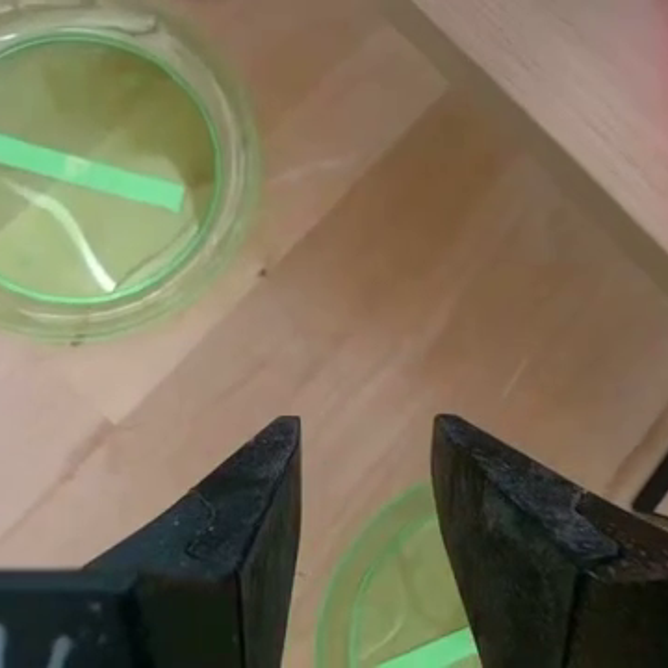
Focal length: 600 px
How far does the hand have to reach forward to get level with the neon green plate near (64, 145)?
approximately 177 millimetres
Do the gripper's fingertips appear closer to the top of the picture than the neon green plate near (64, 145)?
nope
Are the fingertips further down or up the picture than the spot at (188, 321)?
down
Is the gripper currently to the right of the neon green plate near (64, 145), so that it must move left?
yep
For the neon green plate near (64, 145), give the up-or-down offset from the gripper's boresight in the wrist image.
46 millimetres up
